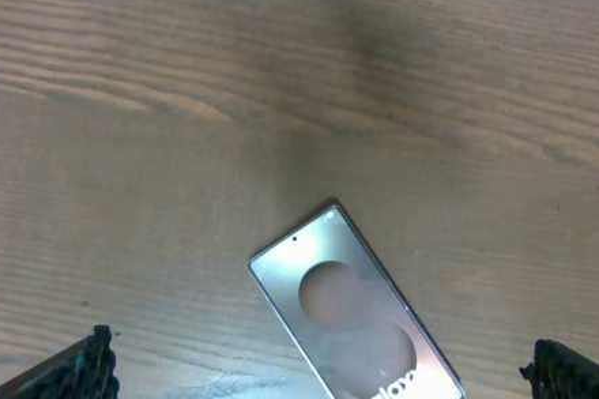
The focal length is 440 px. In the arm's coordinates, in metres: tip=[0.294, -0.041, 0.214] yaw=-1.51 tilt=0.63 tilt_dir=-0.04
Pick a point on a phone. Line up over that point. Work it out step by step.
Phone: at (380, 365)
Spot straight below the gripper: (307, 310)
Error right in the image ≈ 0.052 m
Error up in the image ≈ -0.037 m
Image right, in the arm's axes = (cos(yaw), sin(yaw)) = (cos(-1.51), sin(-1.51)) = (0.061, -0.998)
Image up, in the arm's axes = (-sin(yaw), cos(yaw)) = (0.998, 0.061)
Move = error right * image right + error up * image up = 0.052 * (0.061, -0.998) + (-0.037) * (0.998, 0.061) = (-0.034, -0.054) m
Goal = tip + move = (0.294, -0.041) + (-0.034, -0.054) = (0.260, -0.095) m
Distance to move = sqrt((-0.034)^2 + (-0.054)^2) = 0.064 m
Lined up already (within 0.02 m)? 0.064 >= 0.02, so no
